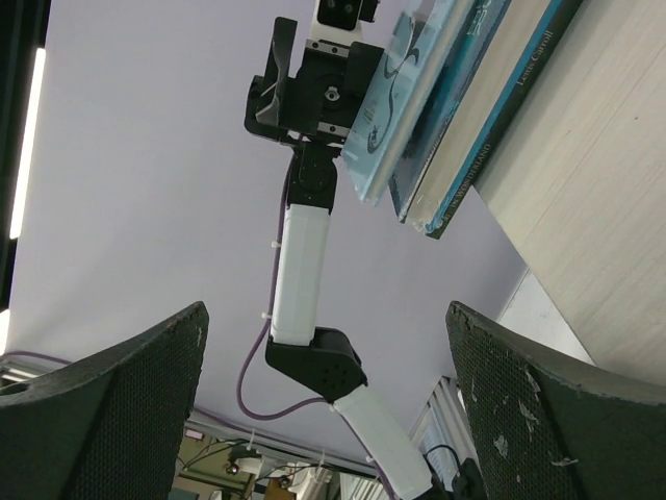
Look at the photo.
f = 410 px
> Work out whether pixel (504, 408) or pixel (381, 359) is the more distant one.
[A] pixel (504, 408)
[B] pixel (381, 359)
[B]
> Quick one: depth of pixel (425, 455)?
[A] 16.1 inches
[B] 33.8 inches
[B]
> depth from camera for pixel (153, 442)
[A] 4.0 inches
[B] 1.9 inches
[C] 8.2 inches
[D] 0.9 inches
[A]
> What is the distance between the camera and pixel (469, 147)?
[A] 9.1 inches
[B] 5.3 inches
[A]
